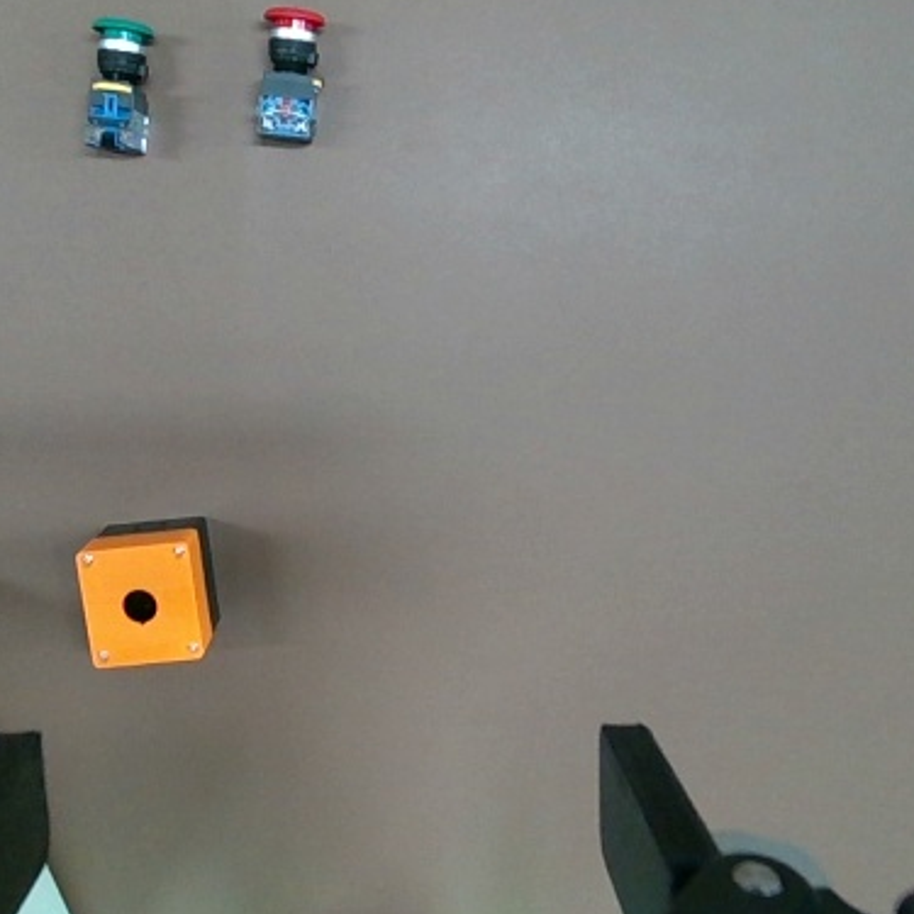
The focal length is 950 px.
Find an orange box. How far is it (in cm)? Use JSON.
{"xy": [145, 573], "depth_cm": 59.1}
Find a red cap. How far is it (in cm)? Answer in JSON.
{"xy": [286, 18], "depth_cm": 57.8}
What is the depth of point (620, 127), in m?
0.61
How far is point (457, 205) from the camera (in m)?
0.62
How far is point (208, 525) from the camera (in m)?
0.65
